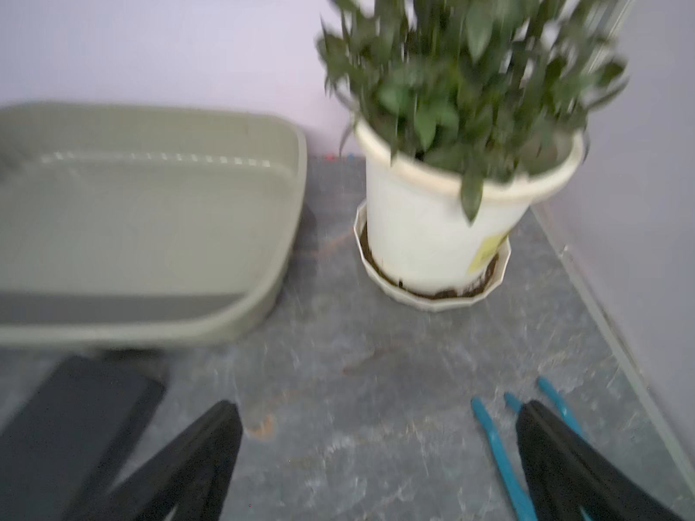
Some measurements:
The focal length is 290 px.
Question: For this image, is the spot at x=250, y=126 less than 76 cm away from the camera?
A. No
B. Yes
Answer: B. Yes

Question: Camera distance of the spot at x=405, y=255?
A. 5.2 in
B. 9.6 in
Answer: B. 9.6 in

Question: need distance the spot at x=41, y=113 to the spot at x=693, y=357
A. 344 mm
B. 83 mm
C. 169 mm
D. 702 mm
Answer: D. 702 mm

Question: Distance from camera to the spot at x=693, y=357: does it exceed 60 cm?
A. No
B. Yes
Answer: A. No

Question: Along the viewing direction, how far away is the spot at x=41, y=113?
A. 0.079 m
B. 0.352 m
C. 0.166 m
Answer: B. 0.352 m

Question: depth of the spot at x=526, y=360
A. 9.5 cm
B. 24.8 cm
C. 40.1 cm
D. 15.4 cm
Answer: B. 24.8 cm

